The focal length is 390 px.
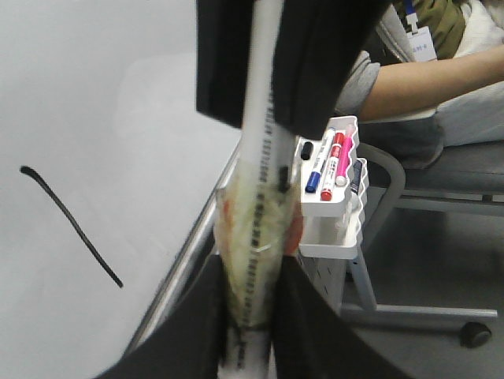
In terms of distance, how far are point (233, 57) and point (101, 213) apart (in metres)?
0.177

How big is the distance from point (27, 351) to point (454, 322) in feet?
3.443

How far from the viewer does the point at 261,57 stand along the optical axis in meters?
0.086

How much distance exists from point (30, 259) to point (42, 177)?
1.63 inches

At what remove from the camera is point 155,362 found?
2.53 inches

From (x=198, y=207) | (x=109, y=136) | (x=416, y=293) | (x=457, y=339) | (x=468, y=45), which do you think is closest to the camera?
(x=109, y=136)

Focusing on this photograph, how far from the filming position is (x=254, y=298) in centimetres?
10.4

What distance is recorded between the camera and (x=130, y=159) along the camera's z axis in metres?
0.265

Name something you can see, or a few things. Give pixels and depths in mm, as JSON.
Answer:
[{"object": "marker", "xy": [316, 171], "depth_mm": 556}, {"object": "white holder", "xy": [331, 189], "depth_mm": 513}, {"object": "seated person", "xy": [411, 78], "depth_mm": 641}]

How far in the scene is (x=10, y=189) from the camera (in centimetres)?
18.9

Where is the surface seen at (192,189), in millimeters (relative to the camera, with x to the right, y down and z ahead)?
(-50, 13, 327)

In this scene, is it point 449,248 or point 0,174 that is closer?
point 0,174

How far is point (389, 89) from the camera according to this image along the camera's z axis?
649 millimetres

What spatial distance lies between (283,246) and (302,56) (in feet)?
0.164

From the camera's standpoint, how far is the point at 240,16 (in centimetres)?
8.9

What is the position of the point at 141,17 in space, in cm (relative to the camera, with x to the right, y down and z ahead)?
(-8.2, -11.6, 28.9)

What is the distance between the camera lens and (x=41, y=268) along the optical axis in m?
0.200

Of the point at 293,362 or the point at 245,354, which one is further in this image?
the point at 245,354
